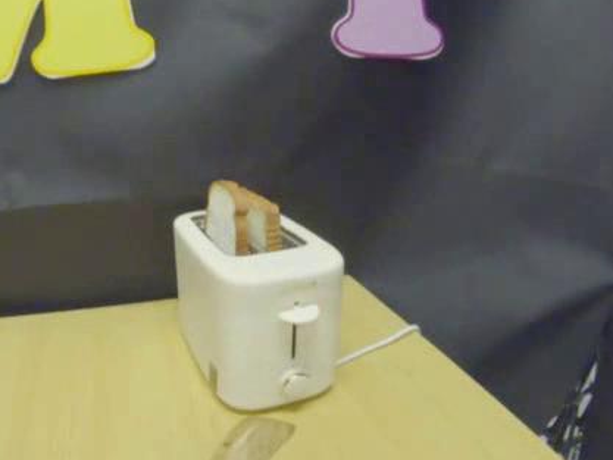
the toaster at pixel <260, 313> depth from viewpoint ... 15.4 inches.
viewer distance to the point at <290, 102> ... 22.8 inches.
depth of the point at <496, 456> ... 14.6 inches.
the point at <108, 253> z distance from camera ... 23.4 inches.
